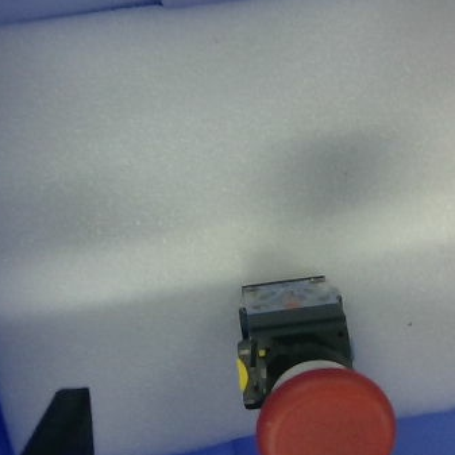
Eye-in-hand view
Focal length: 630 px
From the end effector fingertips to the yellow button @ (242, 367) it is 0.043 m.
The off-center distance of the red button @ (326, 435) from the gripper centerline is 0.014 m to the right.
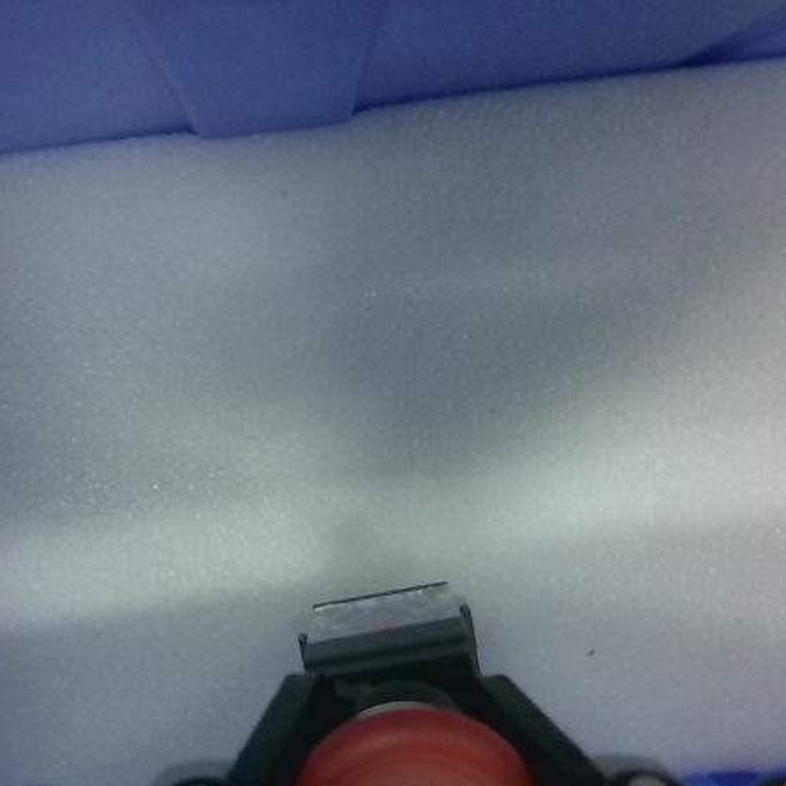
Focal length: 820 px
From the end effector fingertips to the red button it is 0.046 m.
